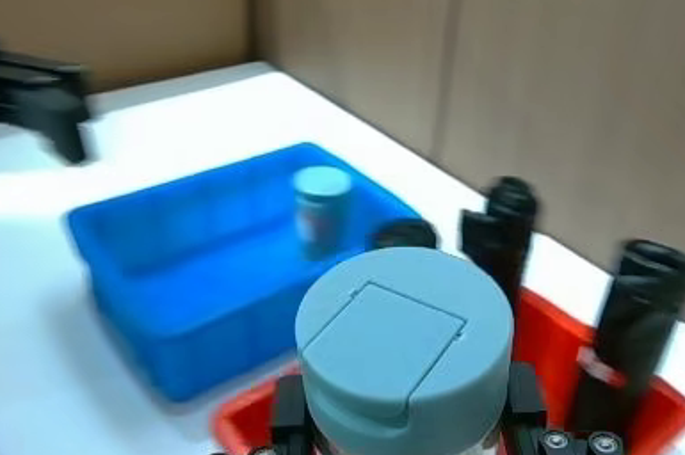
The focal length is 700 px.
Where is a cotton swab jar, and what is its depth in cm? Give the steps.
Pixel: (402, 327)
Edge pixels: (309, 403), (506, 385)
Size in the image = √((506 − 309)² + (403 − 385)²) = 198 px
True size ≈ 3.9 cm
Depth = focal length × true size / size in the image = 700 × 3.9 / 198 = 13.8 cm
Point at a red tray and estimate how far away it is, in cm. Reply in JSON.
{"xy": [548, 336], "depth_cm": 48.7}
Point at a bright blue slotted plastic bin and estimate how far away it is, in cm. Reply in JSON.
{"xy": [201, 274], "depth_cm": 60.2}
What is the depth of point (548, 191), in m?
0.680
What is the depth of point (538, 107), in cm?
66.1
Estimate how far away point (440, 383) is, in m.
0.131
